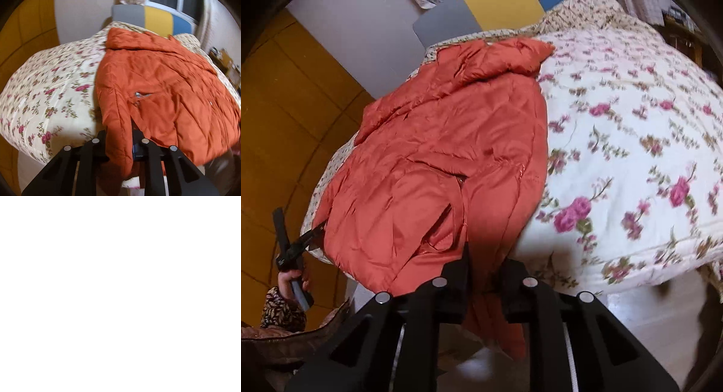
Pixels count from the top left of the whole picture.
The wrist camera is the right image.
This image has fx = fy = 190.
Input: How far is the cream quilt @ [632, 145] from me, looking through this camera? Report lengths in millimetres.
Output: 121 mm
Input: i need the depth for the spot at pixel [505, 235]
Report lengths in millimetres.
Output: 109 mm
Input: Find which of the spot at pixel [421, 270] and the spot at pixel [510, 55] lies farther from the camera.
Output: the spot at pixel [510, 55]
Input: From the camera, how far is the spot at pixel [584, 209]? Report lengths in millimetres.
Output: 122 mm
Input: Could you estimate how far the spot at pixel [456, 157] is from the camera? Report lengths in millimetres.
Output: 161 mm
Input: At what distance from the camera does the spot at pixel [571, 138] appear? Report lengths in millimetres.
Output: 158 mm
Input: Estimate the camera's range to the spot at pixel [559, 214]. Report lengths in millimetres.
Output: 130 mm
